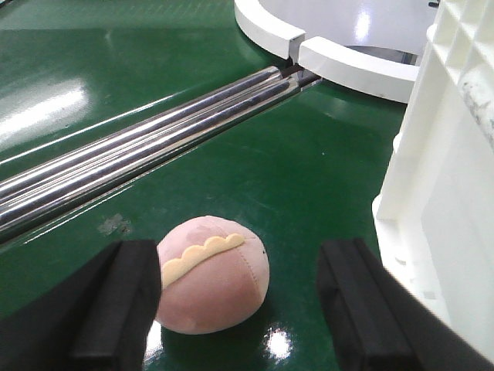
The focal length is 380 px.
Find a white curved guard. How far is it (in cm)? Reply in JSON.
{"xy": [280, 38], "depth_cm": 56.2}
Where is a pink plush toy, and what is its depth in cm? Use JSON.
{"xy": [213, 259], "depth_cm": 24.7}
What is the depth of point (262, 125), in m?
0.47
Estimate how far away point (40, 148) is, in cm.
46.2
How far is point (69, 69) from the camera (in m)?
0.59
